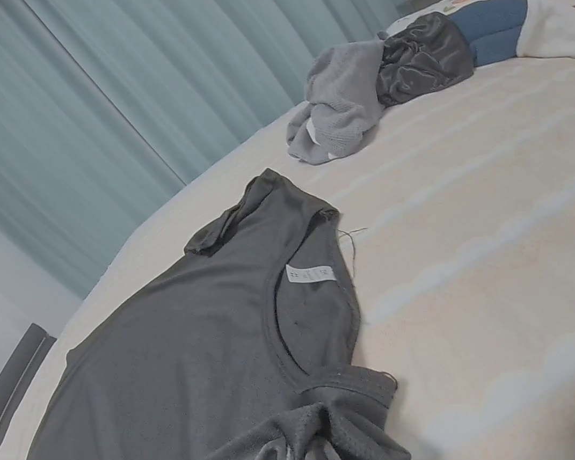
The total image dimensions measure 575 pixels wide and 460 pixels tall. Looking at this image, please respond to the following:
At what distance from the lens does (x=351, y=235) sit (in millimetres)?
219

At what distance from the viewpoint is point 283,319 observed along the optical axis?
0.182 metres

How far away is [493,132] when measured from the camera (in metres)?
0.218

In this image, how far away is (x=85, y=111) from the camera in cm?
151.0

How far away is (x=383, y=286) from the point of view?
16.1cm

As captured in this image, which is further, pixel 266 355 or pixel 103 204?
pixel 103 204

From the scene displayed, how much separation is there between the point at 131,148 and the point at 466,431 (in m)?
1.977

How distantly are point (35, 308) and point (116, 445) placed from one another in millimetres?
2522

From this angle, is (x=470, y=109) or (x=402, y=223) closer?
(x=402, y=223)

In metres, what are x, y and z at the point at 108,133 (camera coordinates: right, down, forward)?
(-1.109, -0.652, 1.589)

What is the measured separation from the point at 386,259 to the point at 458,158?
0.401 ft

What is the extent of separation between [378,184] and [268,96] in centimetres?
144.8

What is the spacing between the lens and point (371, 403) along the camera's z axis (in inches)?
3.78

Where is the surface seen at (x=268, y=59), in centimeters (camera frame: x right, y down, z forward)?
(-9.8, -91.8, 142.6)

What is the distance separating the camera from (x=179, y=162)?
1689 mm

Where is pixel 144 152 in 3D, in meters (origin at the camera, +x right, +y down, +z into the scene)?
(-0.881, -0.516, 1.654)

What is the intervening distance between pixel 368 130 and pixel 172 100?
1.487 m

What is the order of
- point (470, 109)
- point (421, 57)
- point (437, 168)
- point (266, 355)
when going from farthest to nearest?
point (421, 57), point (470, 109), point (437, 168), point (266, 355)

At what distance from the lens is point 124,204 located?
5.995ft

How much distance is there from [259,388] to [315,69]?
44.8 centimetres

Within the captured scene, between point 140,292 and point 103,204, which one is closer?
point 140,292

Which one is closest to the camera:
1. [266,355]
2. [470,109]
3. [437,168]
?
[266,355]

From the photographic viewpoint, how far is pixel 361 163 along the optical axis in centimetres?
31.5
